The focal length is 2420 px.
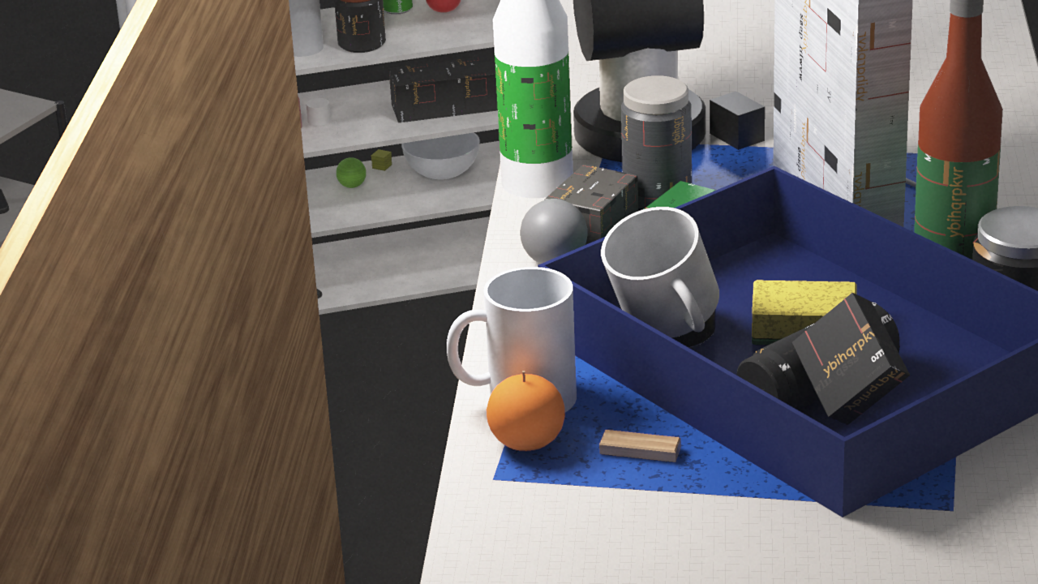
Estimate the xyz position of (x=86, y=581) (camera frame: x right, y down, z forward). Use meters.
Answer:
(-0.378, 0.253, 2.113)

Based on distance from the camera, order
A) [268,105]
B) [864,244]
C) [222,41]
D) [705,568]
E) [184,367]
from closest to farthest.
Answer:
1. [705,568]
2. [864,244]
3. [184,367]
4. [222,41]
5. [268,105]

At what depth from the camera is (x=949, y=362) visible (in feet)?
7.212

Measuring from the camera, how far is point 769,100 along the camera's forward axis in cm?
270.5

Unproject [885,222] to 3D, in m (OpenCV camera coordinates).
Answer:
(0.347, -0.065, 2.285)

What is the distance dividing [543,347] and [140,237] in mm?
439

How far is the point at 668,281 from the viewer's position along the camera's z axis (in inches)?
84.53

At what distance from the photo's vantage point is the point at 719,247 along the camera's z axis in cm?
238.4

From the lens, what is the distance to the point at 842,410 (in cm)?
204.3

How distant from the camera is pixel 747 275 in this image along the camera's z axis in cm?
235.4

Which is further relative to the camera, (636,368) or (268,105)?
(268,105)

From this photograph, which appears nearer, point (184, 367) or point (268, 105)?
point (184, 367)

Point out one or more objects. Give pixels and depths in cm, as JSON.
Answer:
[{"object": "sponge", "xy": [792, 306], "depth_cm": 222.8}, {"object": "mug", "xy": [524, 330], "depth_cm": 210.2}]

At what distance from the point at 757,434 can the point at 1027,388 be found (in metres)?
0.245

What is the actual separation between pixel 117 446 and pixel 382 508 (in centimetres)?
150.8

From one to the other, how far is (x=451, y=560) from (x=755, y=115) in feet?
2.641

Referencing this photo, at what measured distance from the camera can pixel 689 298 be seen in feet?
6.989

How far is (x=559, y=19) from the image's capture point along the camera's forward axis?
244.2 centimetres
